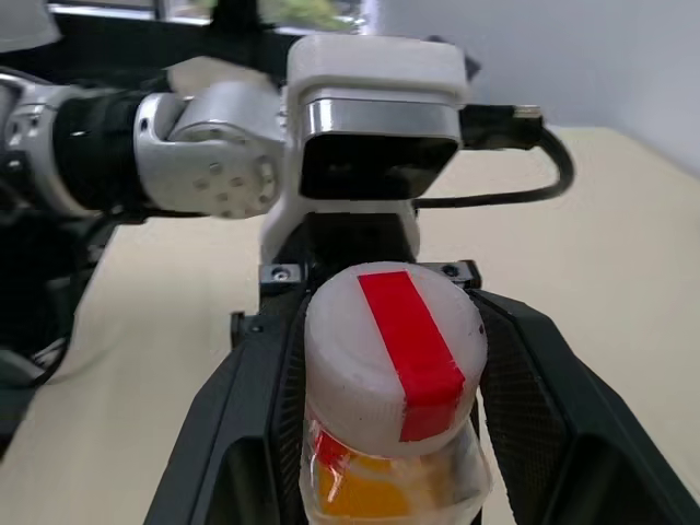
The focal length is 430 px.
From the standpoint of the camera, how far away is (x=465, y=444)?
9.4 centimetres

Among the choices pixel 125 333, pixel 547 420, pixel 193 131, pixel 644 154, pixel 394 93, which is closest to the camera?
pixel 547 420

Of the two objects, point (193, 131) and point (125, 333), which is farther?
point (125, 333)

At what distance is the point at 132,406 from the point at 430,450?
22.7cm

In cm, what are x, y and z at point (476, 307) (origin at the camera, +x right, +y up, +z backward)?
(2.8, -0.9, -9.3)

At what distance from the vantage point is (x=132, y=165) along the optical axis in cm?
21.2

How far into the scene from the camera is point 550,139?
0.498ft

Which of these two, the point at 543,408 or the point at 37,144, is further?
the point at 37,144

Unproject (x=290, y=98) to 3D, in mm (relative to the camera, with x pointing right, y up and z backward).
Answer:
(-14, 43, -111)

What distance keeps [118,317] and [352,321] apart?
0.275m

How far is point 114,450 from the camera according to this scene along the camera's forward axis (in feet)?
0.770

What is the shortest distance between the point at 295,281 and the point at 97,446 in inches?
7.41

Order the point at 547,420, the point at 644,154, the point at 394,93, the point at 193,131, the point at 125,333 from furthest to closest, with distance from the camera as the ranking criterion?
the point at 644,154 → the point at 125,333 → the point at 193,131 → the point at 394,93 → the point at 547,420

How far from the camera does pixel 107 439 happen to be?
0.239 m

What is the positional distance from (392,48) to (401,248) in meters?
0.061

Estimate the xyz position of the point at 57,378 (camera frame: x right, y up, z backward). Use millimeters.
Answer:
(-179, -71, -264)

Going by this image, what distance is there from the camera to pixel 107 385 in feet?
0.865

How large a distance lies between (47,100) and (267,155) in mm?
120

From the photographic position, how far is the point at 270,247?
0.170 m

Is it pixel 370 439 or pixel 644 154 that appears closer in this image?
pixel 370 439

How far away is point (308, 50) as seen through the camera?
10.5 cm

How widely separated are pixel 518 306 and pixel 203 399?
6.1cm

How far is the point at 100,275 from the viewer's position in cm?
33.8
